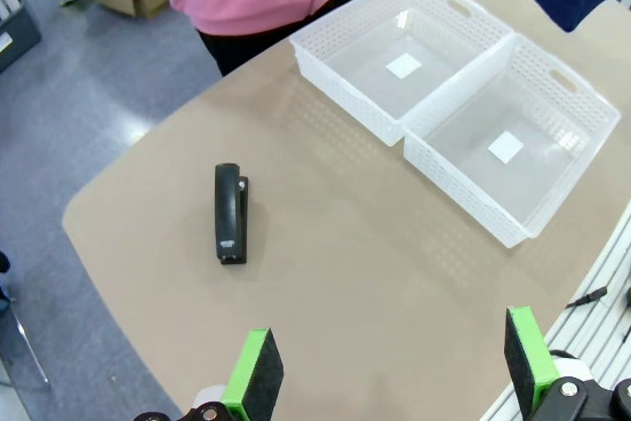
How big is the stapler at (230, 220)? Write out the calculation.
True size: about 11.9 cm
Opposite edges: (230, 164), (230, 263)
Apparent size = 263 - 164 = 99 px
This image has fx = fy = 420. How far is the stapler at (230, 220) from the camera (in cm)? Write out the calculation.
Depth = focal length * true size / apparent size = 420 * 11.9 / 99 = 50.5 cm
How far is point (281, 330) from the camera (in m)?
0.47
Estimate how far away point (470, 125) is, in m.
0.60
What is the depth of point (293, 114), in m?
0.59
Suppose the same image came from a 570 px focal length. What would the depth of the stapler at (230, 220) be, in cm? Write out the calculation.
Depth = focal length * true size / apparent size = 570 * 11.9 / 99 = 68.5 cm
